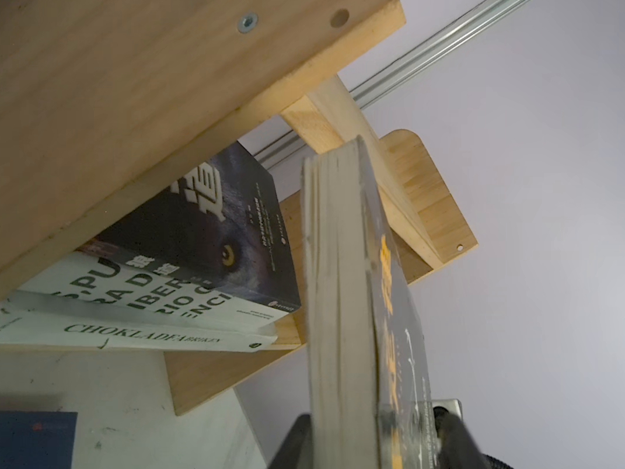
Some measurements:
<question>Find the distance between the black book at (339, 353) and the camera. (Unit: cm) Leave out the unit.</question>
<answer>8.1</answer>
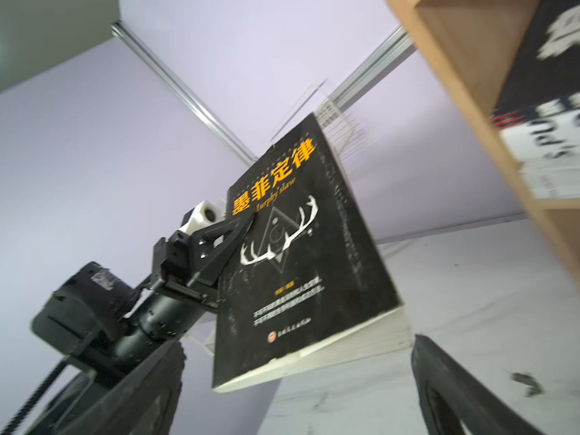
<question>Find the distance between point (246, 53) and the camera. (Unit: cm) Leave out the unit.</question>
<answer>54.3</answer>
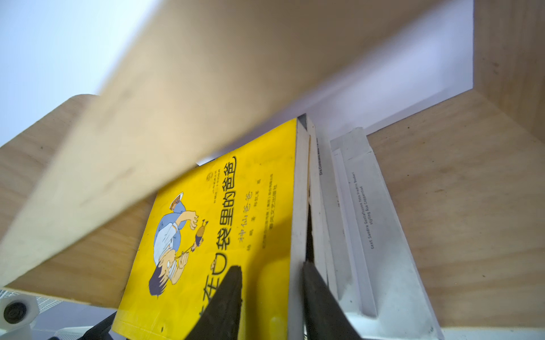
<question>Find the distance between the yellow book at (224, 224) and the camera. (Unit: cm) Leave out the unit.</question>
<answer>13.9</answer>
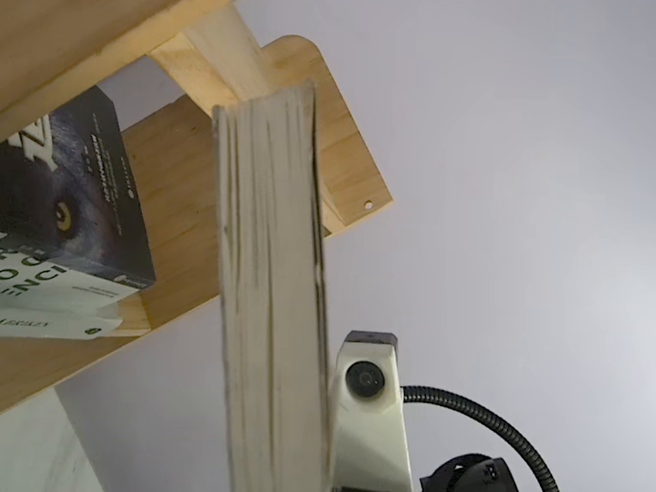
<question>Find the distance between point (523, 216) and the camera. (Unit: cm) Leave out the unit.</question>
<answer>74.5</answer>
